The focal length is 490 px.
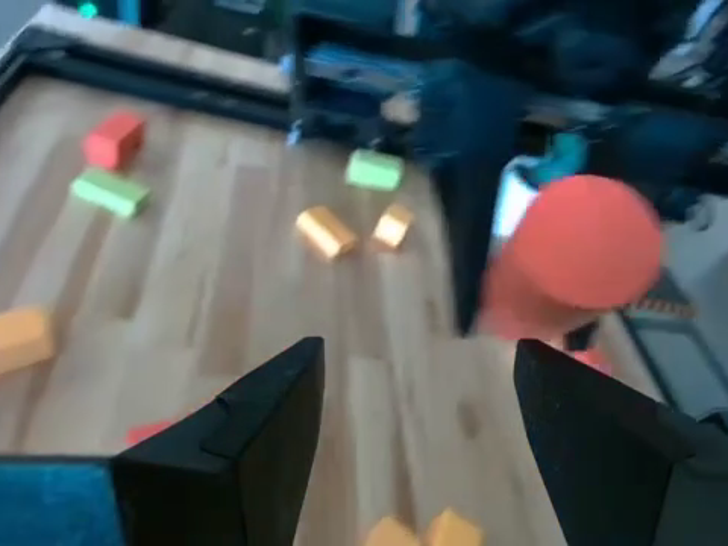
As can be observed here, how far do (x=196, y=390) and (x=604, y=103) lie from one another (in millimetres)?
336

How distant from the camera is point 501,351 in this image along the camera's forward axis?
51.1 cm

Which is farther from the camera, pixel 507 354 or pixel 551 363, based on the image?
pixel 507 354

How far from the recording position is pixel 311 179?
2.017 feet

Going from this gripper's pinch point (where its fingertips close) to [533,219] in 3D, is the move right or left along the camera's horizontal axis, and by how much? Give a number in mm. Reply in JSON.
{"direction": "right", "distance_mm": 21}

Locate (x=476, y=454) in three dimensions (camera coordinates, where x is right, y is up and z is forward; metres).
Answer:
(0.097, -0.156, 0.416)

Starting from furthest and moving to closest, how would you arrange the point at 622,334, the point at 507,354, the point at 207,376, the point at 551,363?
the point at 622,334
the point at 507,354
the point at 207,376
the point at 551,363

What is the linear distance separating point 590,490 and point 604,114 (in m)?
0.14

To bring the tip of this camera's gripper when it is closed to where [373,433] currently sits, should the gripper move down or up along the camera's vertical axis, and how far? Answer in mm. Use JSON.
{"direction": "down", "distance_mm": 111}

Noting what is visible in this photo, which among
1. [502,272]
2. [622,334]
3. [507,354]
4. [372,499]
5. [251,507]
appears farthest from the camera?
[622,334]

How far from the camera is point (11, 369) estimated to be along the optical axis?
34.9 cm

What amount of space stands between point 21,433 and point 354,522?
0.23 m

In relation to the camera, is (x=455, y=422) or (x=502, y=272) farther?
(x=455, y=422)

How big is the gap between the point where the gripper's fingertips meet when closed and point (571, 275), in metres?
0.04

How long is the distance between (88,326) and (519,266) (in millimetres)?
382

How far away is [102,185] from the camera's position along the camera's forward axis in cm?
47.9

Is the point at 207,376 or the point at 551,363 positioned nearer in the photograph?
the point at 551,363

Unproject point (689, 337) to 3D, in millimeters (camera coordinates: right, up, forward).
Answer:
(1483, -294, 2161)

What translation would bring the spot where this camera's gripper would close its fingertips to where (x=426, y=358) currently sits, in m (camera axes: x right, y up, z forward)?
(0.046, -0.063, 0.364)

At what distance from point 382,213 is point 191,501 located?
0.58 meters

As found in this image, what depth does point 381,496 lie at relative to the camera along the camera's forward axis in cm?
36.7

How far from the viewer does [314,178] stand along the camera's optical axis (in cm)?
61.8

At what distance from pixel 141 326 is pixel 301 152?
329 mm

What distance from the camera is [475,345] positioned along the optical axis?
0.51 m

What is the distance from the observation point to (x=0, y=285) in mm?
393

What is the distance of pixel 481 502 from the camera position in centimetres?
38.7

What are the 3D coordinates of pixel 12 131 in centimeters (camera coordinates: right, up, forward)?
(-35.7, 14.4, 51.2)
